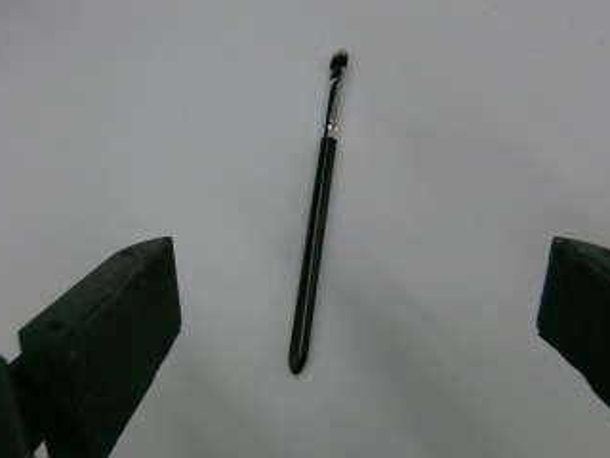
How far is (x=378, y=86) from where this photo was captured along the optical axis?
0.673 ft

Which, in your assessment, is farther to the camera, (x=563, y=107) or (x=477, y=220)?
(x=563, y=107)

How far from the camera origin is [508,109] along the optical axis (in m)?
0.20

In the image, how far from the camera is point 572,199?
18.8 centimetres

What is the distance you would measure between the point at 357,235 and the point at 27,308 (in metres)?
0.13

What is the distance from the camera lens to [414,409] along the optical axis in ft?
0.51

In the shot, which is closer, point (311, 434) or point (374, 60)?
point (311, 434)

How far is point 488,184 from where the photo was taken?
189 millimetres

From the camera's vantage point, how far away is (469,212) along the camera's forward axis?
0.604ft

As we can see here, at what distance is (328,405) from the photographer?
0.513ft

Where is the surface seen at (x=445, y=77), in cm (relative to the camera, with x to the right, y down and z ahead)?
(7.2, -7.8, 20.9)

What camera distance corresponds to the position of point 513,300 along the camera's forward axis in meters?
0.17

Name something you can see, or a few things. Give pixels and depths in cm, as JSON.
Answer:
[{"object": "brush", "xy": [317, 207], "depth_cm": 18.0}]

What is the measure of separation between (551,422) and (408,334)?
2.52 inches

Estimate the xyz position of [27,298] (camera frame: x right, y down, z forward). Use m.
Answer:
(-0.108, 0.027, 0.166)

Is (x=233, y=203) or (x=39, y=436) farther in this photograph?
(x=233, y=203)

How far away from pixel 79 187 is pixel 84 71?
61 millimetres

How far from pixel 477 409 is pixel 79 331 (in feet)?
0.49
